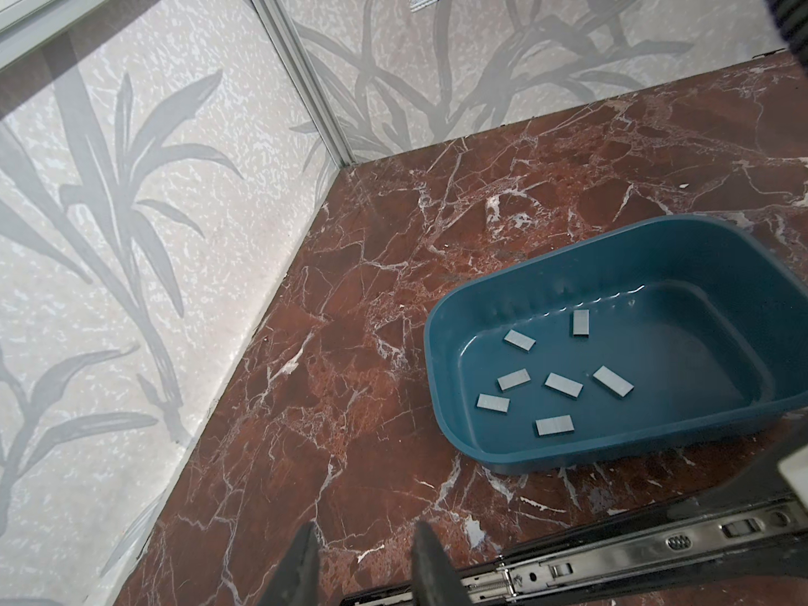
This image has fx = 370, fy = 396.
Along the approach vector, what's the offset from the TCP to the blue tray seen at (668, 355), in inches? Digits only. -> 7.8
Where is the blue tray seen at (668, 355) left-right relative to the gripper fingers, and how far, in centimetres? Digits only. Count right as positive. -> +25.1
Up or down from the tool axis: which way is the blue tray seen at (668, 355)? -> down
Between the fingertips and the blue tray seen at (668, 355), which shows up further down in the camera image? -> the fingertips
